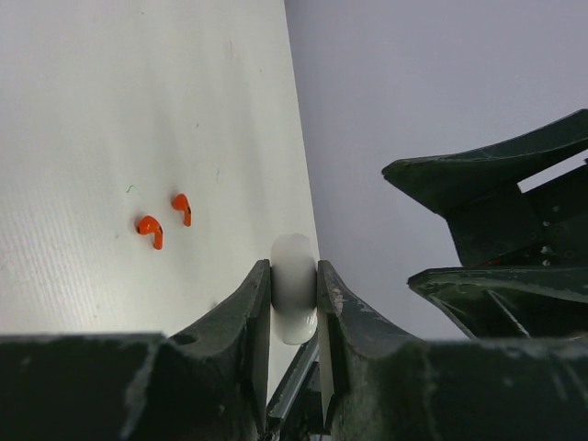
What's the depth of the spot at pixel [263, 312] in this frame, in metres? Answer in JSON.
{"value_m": 0.091}
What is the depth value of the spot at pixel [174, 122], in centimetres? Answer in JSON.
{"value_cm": 33.5}
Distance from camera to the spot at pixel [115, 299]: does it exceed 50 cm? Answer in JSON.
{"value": false}
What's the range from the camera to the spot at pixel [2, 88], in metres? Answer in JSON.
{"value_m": 0.193}
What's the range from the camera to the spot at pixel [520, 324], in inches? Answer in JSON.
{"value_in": 7.3}
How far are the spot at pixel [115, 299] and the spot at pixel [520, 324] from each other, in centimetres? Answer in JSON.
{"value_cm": 25.5}
